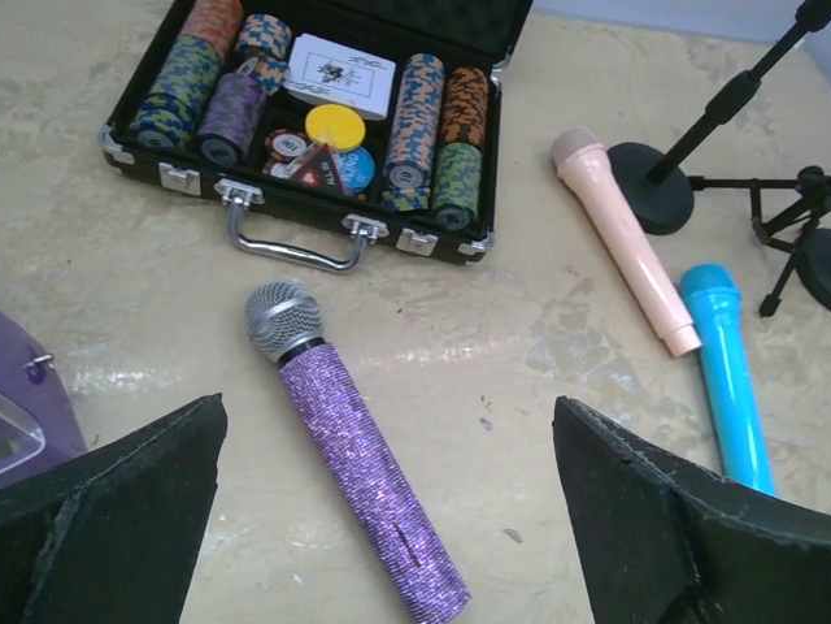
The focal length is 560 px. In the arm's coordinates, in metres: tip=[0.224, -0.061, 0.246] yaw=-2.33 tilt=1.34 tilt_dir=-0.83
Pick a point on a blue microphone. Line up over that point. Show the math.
Blue microphone: at (710, 293)
Where the gripper would land: (300, 528)
Error right in the image: about 0.329 m
Error up in the image: about 0.197 m
Image right, in the arm's axes = (cos(yaw), sin(yaw)) = (cos(-2.33), sin(-2.33)) = (-0.688, -0.725)
Image up, in the arm's axes = (-sin(yaw), cos(yaw)) = (0.725, -0.688)
Move = error right * image right + error up * image up = 0.329 * (-0.688, -0.725) + 0.197 * (0.725, -0.688) = (-0.084, -0.374) m
New position = tip + move = (0.224, -0.061) + (-0.084, -0.374) = (0.140, -0.435) m
Length of the move = sqrt((-0.084)^2 + (-0.374)^2) = 0.383 m
Already lined up (within 0.02 m)? 0.383 >= 0.02, so no
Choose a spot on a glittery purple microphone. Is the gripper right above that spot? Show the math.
Glittery purple microphone: at (282, 308)
Where the gripper would land: (300, 528)
Error right in the image: about -0.028 m
Error up in the image: about 0.125 m
Image right, in the arm's axes = (cos(yaw), sin(yaw)) = (cos(-2.33), sin(-2.33)) = (-0.688, -0.725)
Image up, in the arm's axes = (-sin(yaw), cos(yaw)) = (0.725, -0.688)
Move = error right * image right + error up * image up = -0.028 * (-0.688, -0.725) + 0.125 * (0.725, -0.688) = (0.110, -0.066) m
New position = tip + move = (0.224, -0.061) + (0.110, -0.066) = (0.334, -0.127) m
Length of the move = sqrt(0.110^2 + (-0.066)^2) = 0.128 m
Lined up (within 0.02 m)? 0.128 >= 0.02, so no
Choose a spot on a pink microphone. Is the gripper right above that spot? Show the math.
Pink microphone: at (583, 172)
Where the gripper would land: (300, 528)
Error right in the image: about 0.225 m
Error up in the image: about 0.313 m
Image right, in the arm's axes = (cos(yaw), sin(yaw)) = (cos(-2.33), sin(-2.33)) = (-0.688, -0.725)
Image up, in the arm's axes = (-sin(yaw), cos(yaw)) = (0.725, -0.688)
Move = error right * image right + error up * image up = 0.225 * (-0.688, -0.725) + 0.313 * (0.725, -0.688) = (0.072, -0.378) m
New position = tip + move = (0.224, -0.061) + (0.072, -0.378) = (0.296, -0.439) m
Length of the move = sqrt(0.072^2 + (-0.378)^2) = 0.385 m
Lined up (within 0.02 m)? 0.385 >= 0.02, so no
